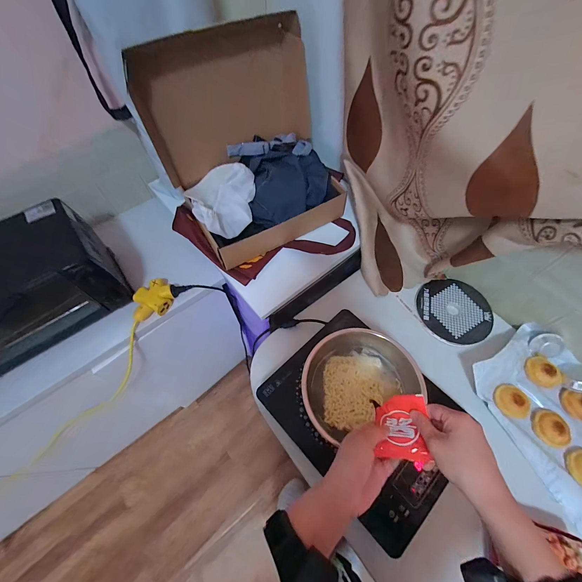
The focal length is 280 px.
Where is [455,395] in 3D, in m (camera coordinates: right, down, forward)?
(0.350, 0.222, 0.590)

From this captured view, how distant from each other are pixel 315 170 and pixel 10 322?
0.75 metres

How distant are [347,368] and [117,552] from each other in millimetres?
1173

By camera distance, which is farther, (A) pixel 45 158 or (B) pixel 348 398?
(A) pixel 45 158

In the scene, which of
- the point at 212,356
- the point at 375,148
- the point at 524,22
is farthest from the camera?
the point at 212,356

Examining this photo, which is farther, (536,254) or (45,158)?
(45,158)

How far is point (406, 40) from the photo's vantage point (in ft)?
1.26

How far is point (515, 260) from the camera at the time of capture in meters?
0.60

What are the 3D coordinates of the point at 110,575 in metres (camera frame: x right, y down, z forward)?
(-0.636, 0.999, 0.972)

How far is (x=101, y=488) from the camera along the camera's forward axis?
1.06 meters

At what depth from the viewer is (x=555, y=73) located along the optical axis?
344 millimetres

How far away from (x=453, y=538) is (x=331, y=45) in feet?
3.39

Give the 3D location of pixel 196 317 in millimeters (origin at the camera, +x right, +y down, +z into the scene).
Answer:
(-476, 132, 1392)

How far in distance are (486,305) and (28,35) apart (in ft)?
3.78

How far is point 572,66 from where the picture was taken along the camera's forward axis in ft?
1.10

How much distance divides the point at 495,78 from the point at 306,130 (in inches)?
19.03

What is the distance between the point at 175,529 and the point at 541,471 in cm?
117.7

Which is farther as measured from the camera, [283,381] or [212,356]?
[212,356]

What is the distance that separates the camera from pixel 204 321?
1425 mm

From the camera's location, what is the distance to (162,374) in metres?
1.43

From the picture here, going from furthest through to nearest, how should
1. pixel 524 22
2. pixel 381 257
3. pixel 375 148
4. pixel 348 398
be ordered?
pixel 381 257, pixel 375 148, pixel 348 398, pixel 524 22

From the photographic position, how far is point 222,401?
1.24 meters

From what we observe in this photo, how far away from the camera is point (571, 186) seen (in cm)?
36.5
